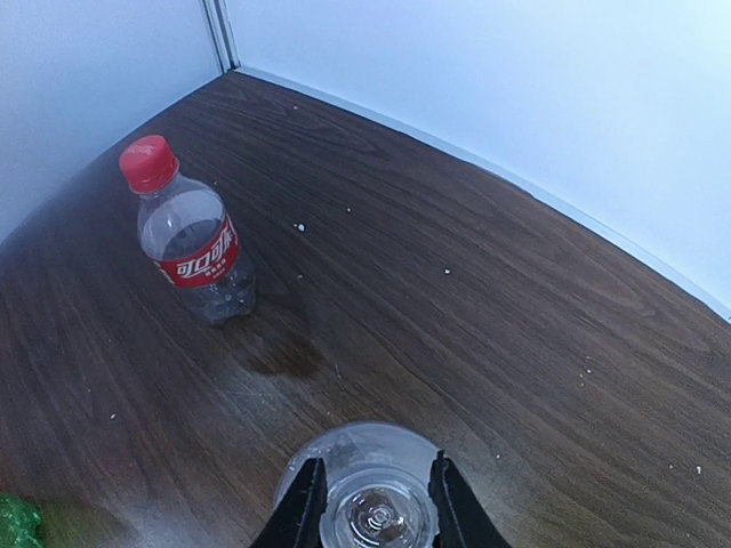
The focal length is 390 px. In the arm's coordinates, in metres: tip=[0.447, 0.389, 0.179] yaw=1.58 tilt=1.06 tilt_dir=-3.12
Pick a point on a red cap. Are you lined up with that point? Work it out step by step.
Red cap: pixel (149, 162)
Where the gripper would land if it went straight down: (385, 504)
Error right in the picture ≈ -0.117 m
Error up in the picture ≈ 0.140 m
Picture right, in the arm's axes = (cos(yaw), sin(yaw)) = (cos(1.58), sin(1.58)) = (-0.009, 1.000)
Picture up, in the arm's axes = (-sin(yaw), cos(yaw)) = (-1.000, -0.009)
Move = error right × picture right + error up × picture up = -0.117 × (-0.009, 1.000) + 0.140 × (-1.000, -0.009) = (-0.139, -0.118) m
Target = tip + move = (0.447, 0.389) + (-0.139, -0.118) = (0.308, 0.271) m
Length of the move = √((-0.139)² + (-0.118)²) = 0.182 m
Lined up (within 0.02 m)? 0.182 ≥ 0.02, so no
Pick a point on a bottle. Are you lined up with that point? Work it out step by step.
Bottle: pixel (186, 233)
Where the gripper would land if it went straight down: (385, 504)
Error right in the picture ≈ -0.113 m
Error up in the picture ≈ 0.136 m
Picture right, in the arm's axes = (cos(yaw), sin(yaw)) = (cos(1.58), sin(1.58)) = (-0.009, 1.000)
Picture up, in the arm's axes = (-sin(yaw), cos(yaw)) = (-1.000, -0.009)
Move = error right × picture right + error up × picture up = -0.113 × (-0.009, 1.000) + 0.136 × (-1.000, -0.009) = (-0.135, -0.114) m
Target = tip + move = (0.447, 0.389) + (-0.135, -0.114) = (0.312, 0.275) m
Length of the move = √((-0.135)² + (-0.114)²) = 0.177 m
Lined up (within 0.02 m)? 0.177 ≥ 0.02, so no
